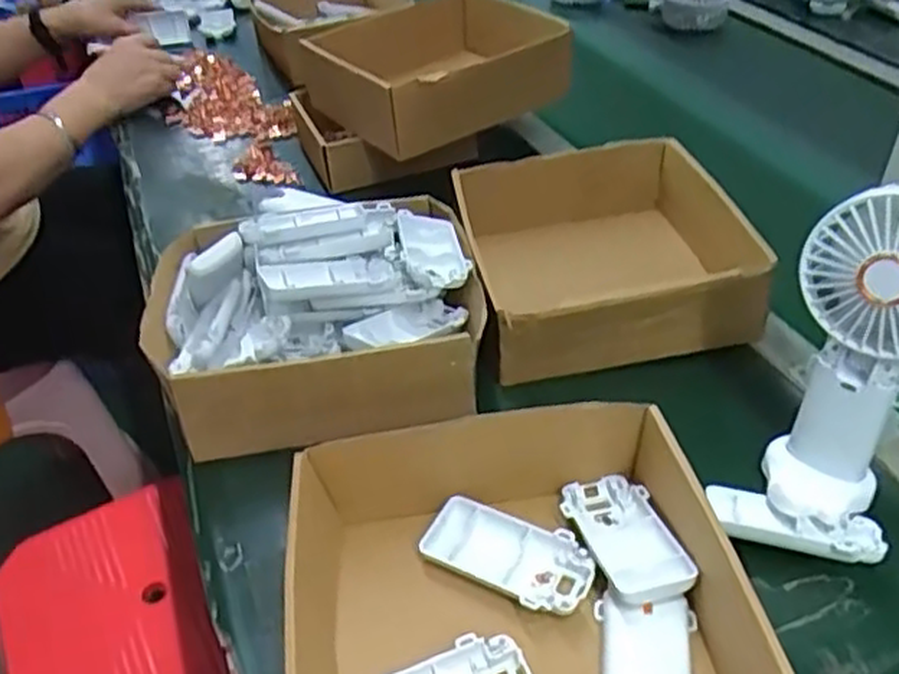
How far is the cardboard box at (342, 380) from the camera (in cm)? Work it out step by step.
Opposite edges: (139, 337), (482, 337)
True size ≈ 25.1 cm
Size in pixels = 482 − 139 = 343 px
Focal length ≈ 810 px
Depth = focal length × true size / size in pixels = 810 × 25.1 / 343 = 59.3 cm
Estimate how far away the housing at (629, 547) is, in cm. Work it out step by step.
Opposite edges: (591, 481), (668, 599)
True size ≈ 8.0 cm
Size in pixels = √((668 − 591)² + (599 − 481)²) = 141 px
Depth = focal length × true size / size in pixels = 810 × 8.0 / 141 = 46.0 cm
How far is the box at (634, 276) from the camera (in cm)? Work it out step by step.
Opposite edges: (483, 282), (759, 233)
True size ≈ 22.4 cm
Size in pixels = √((759 − 483)² + (282 − 233)²) = 280 px
Depth = focal length × true size / size in pixels = 810 × 22.4 / 280 = 64.8 cm
